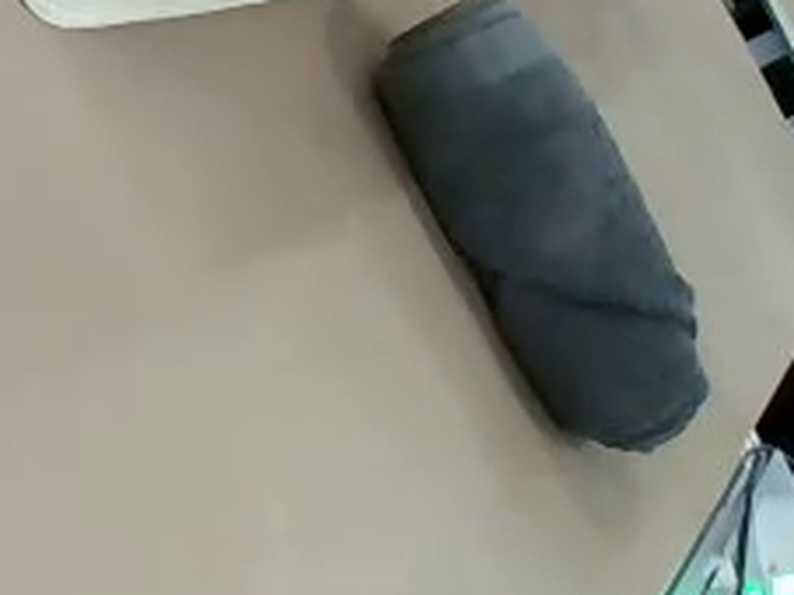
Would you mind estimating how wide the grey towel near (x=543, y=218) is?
3.3 inches
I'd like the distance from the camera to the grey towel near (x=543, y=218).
20.4 inches
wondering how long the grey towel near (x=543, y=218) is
8.0 inches
